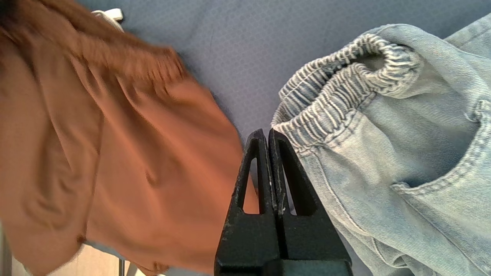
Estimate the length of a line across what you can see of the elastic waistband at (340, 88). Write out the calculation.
True span ≈ 14.3 cm
Endpoints: (273, 127), (411, 49)
Apparent span = sqrt((411 - 273)^2 + (127 - 49)^2) = 159 px
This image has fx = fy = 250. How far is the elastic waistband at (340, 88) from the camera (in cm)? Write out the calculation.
Depth = focal length * true span / apparent span = 250 * 14.3 / 159 = 22.5 cm
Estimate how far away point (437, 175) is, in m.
0.23
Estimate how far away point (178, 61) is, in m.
0.33
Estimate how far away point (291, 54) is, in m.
0.32
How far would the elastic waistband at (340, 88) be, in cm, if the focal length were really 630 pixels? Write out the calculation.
Depth = focal length * true span / apparent span = 630 * 14.3 / 159 = 56.7 cm
